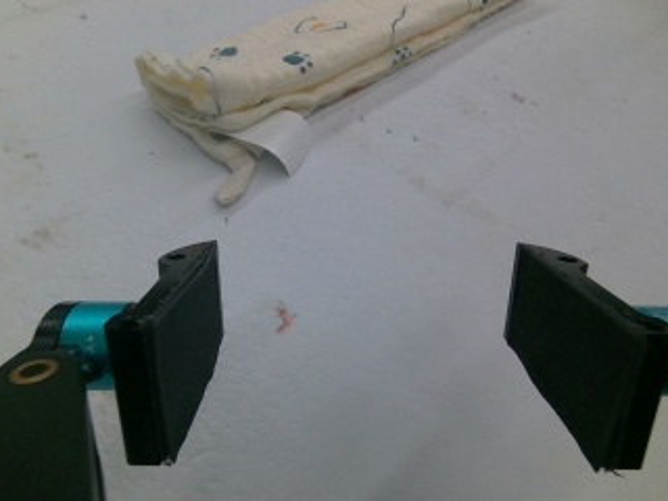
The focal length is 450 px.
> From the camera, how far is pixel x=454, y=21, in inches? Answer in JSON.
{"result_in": 11.2}
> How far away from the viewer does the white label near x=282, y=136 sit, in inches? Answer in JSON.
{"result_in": 8.3}
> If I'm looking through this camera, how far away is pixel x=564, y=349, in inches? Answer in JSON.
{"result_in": 3.3}
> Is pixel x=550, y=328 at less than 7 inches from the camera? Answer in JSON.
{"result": true}
